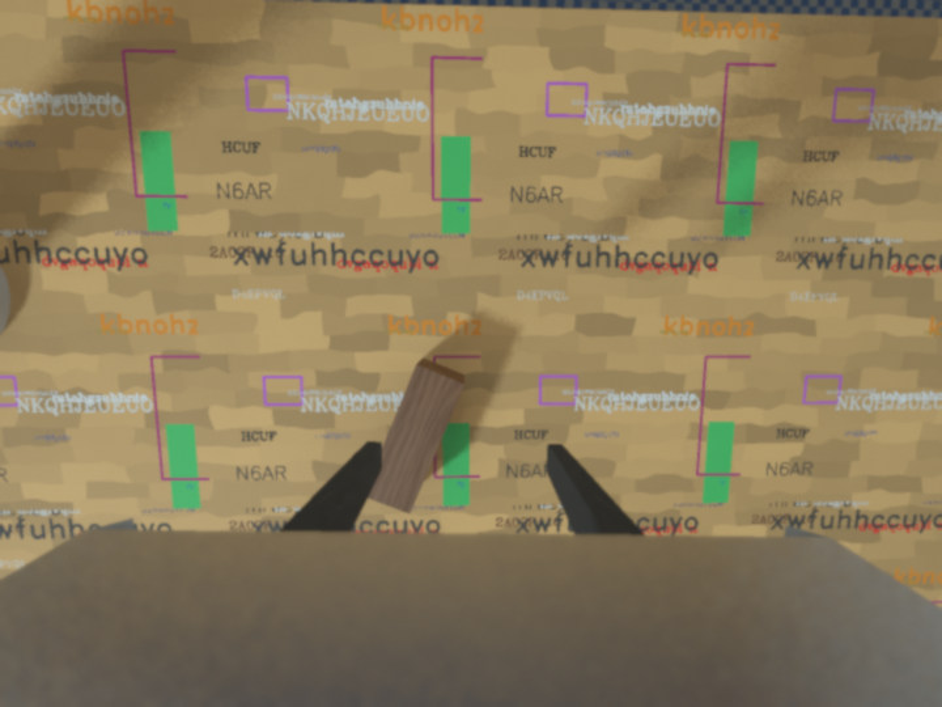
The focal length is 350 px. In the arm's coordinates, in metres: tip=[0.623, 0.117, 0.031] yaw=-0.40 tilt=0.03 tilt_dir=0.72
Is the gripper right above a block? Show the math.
Block: pixel (416, 434)
Going straight down, the gripper lands at: (463, 393)
Error right in the image ≈ -0.028 m
Error up in the image ≈ -0.018 m
Image right, in the arm's axes = (cos(yaw), sin(yaw)) = (cos(-0.40), sin(-0.40)) = (0.921, -0.389)
Image up, in the arm's axes = (-sin(yaw), cos(yaw)) = (0.389, 0.921)
Move = error right × image right + error up × image up = -0.028 × (0.921, -0.389) + (-0.018) × (0.389, 0.921) = (-0.033, -0.006) m
Target = tip + move = (0.623, 0.117) + (-0.033, -0.006) = (0.590, 0.111) m
Distance to move = √((-0.033)² + (-0.006)²) = 0.034 m
Lined up (within 0.02 m)? 0.034 ≥ 0.02, so no
